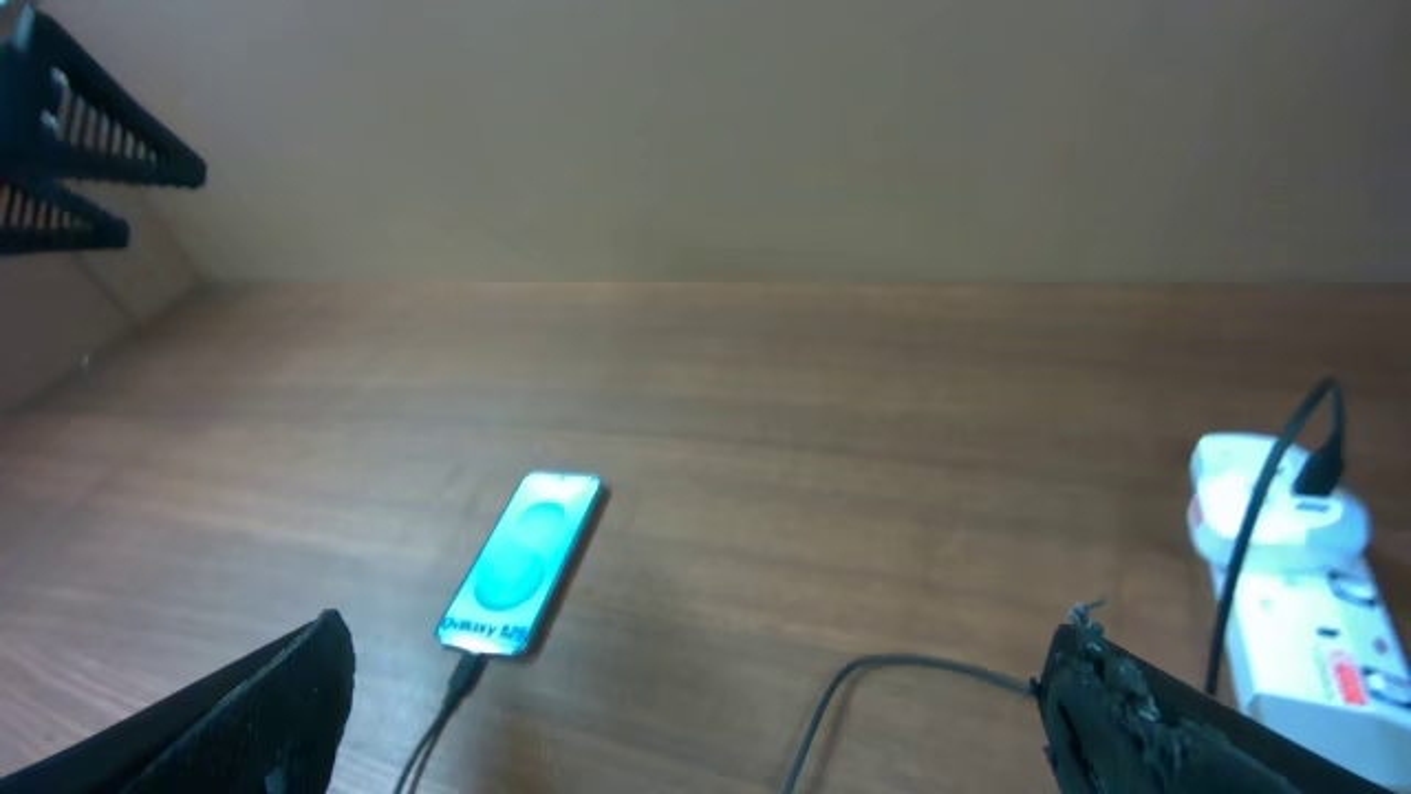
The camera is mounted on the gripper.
What is the real-world size of the phone at its longest in m? Tell me briefly.
=> In real life, the phone is about 0.145 m long.
Could you figure out which of the white adapter and the phone is farther away? Answer in a sentence.
=> Ranking the white adapter and the phone by depth, the farther comes out as the phone.
